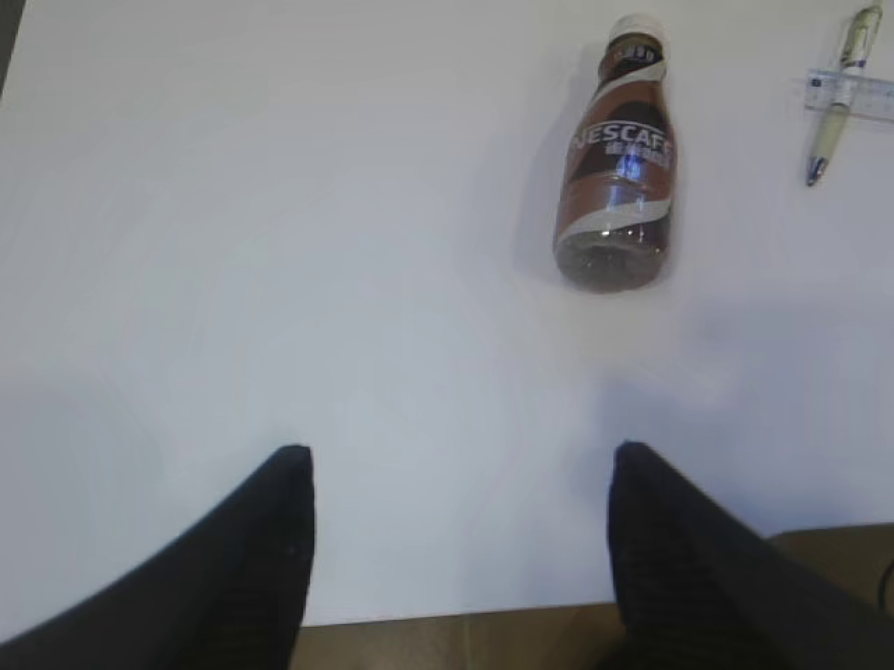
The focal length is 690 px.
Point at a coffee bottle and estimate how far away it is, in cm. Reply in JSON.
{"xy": [618, 159], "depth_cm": 34.2}
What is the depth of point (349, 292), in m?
0.390
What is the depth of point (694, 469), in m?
0.337
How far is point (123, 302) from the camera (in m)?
0.400
